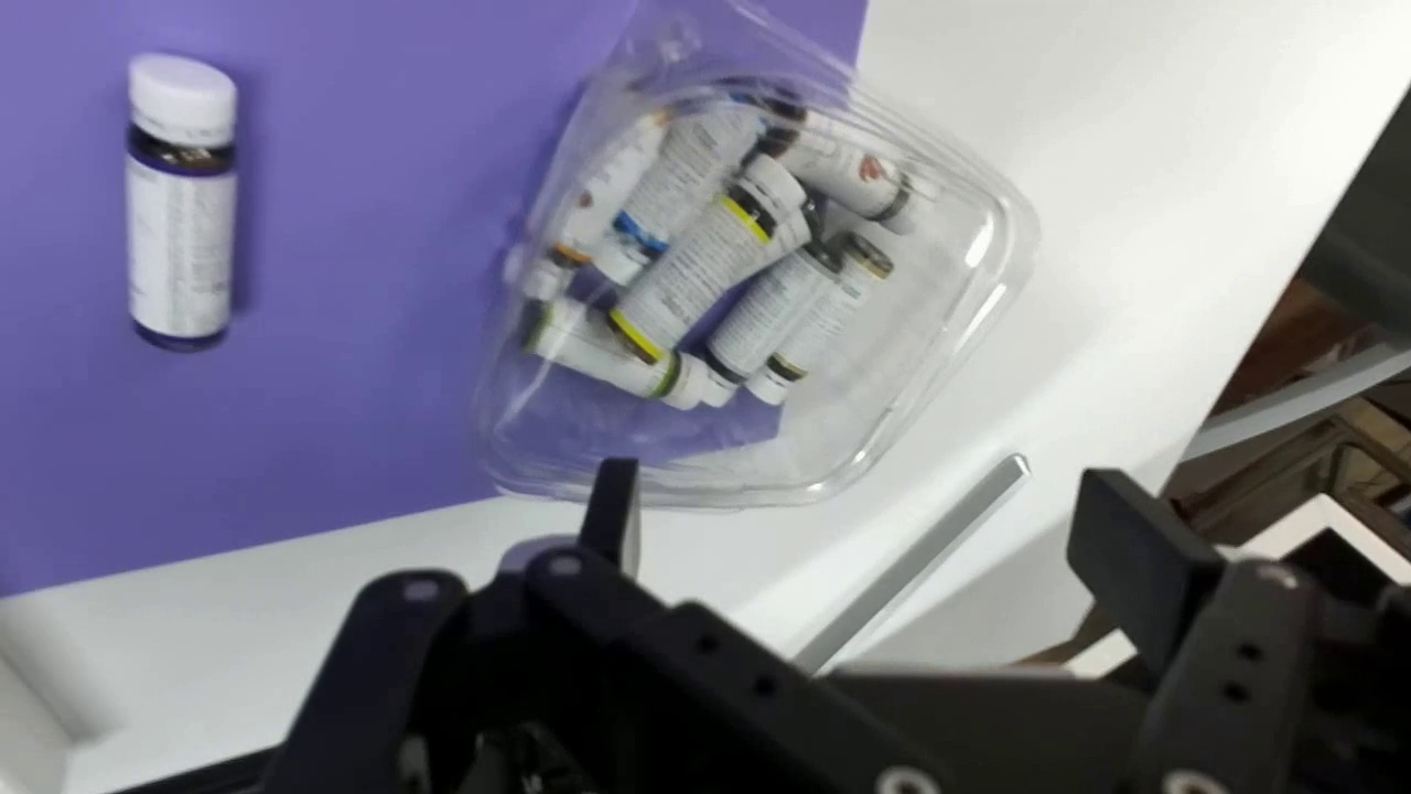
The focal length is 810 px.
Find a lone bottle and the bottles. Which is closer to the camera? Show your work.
Lone bottle: pixel (182, 243), depth ~ 21.8 cm
Bottles: pixel (695, 265), depth ~ 26.6 cm
Depths: 21.8 < 26.6
Closer to the camera: lone bottle
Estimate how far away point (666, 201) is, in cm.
26.3
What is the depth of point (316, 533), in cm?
33.8
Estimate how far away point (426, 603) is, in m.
0.10
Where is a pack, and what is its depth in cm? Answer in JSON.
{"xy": [915, 321], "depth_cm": 39.2}
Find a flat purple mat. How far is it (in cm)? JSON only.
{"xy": [364, 441], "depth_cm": 31.6}
